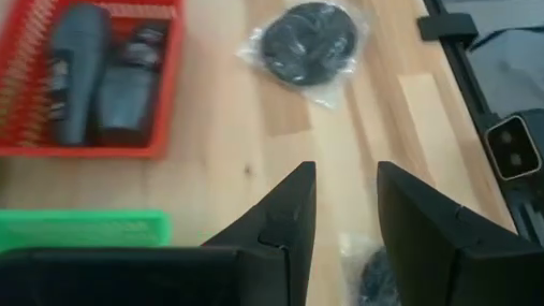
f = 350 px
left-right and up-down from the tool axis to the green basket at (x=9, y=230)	left 18.9 cm, down 7.4 cm
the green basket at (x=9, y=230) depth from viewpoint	19.8 cm
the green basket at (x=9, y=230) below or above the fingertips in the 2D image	below
